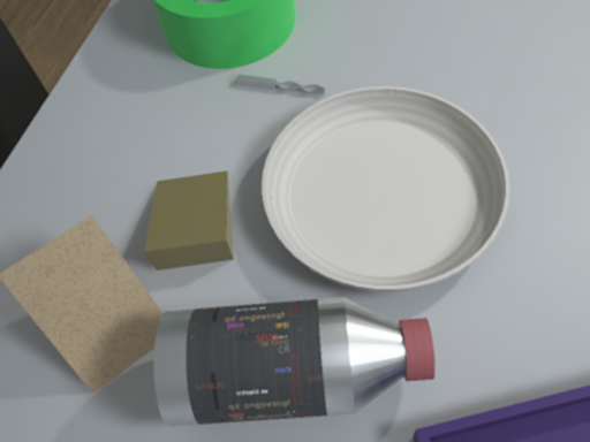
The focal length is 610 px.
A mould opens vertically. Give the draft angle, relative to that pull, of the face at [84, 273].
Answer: 43°
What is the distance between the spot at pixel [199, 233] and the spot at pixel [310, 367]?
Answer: 4.6 inches
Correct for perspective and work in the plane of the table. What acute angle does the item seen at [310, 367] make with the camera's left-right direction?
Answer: 3°
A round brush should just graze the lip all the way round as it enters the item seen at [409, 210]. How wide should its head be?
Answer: 5.6 inches
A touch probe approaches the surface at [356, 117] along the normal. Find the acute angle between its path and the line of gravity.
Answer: 30°
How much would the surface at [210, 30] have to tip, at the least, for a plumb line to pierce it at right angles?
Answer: 90°
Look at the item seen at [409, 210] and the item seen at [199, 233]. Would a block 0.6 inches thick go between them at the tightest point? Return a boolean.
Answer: True
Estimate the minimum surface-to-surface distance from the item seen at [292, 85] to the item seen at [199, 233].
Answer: 2.9 inches
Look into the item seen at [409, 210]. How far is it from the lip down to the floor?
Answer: 0.7 inches
